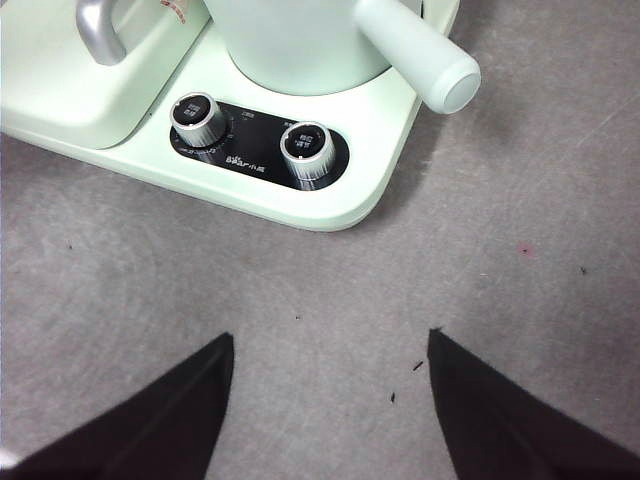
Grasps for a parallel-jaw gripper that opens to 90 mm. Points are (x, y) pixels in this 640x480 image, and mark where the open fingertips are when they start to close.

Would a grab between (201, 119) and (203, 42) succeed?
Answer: No

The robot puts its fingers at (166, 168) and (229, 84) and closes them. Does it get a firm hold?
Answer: No

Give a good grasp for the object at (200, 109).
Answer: [[167, 145], [235, 106]]

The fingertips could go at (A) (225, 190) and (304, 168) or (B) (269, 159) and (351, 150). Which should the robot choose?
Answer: B

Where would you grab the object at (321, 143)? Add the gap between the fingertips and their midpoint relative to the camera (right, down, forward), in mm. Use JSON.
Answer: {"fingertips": [[270, 168], [349, 144]], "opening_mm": 54, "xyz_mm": [-12, -54, 296]}

